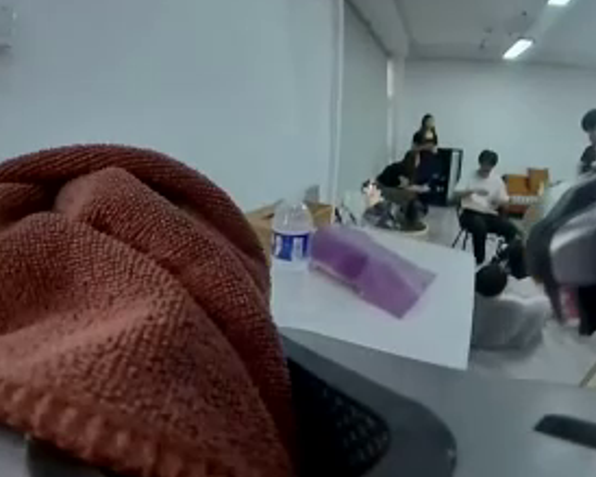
The camera sees the point at (55, 29) at a depth of 17.2 inches.
distance from the point at (3, 264) to the point at (88, 327) is roughly 1.0 inches
From the viewpoint of this photo, the point at (462, 336) is 21.8 inches away.
In camera coordinates, the point at (109, 157) has a depth of 2.7 inches.
The camera depth at the point at (3, 264) is 2.0 inches.
The point at (462, 336) and the point at (222, 284) sit about 23.2 inches from each other.
